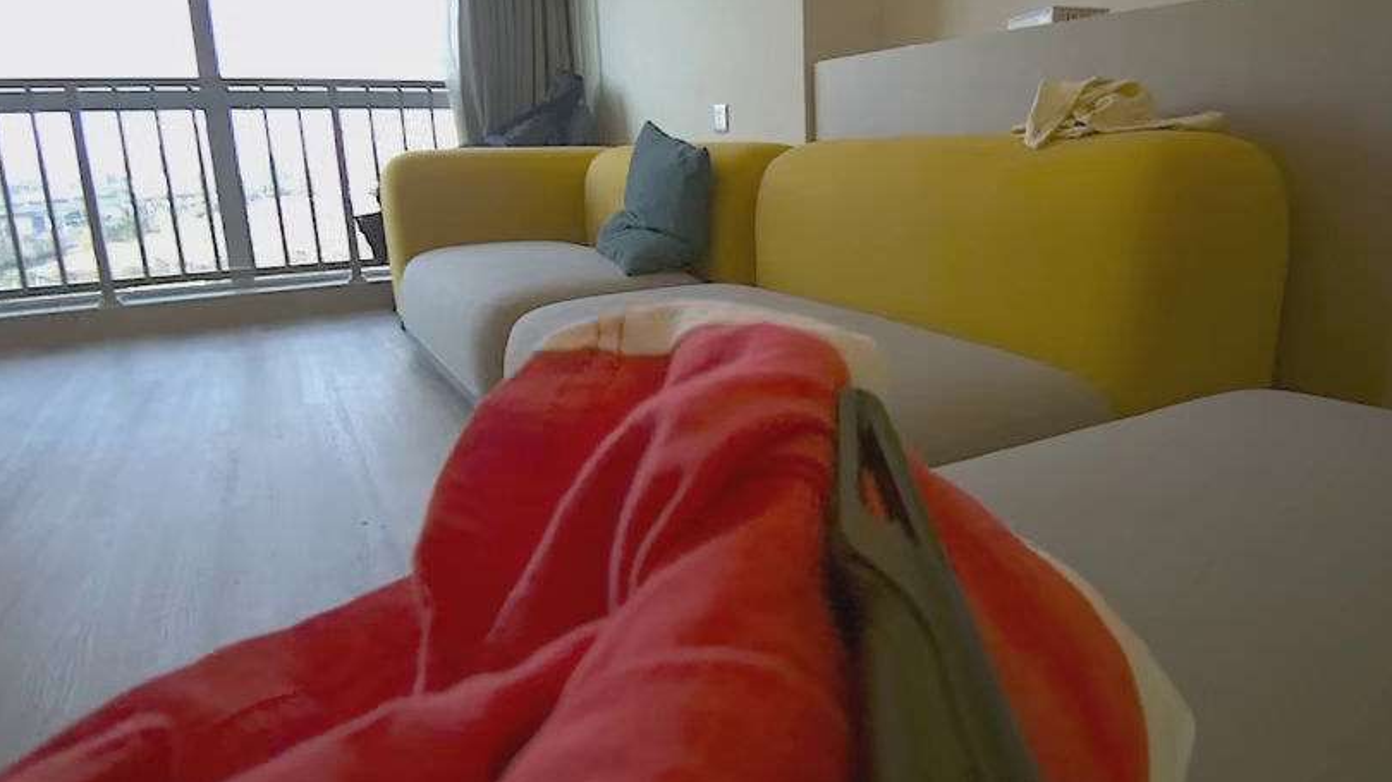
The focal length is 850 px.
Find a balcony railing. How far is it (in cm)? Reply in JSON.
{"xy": [73, 184], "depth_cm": 302.1}
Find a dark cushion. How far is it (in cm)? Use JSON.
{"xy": [653, 241], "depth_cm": 202.9}
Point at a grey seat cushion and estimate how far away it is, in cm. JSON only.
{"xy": [982, 399], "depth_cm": 101.5}
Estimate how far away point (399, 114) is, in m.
3.557
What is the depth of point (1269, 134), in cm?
122.6
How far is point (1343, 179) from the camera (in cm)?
114.9
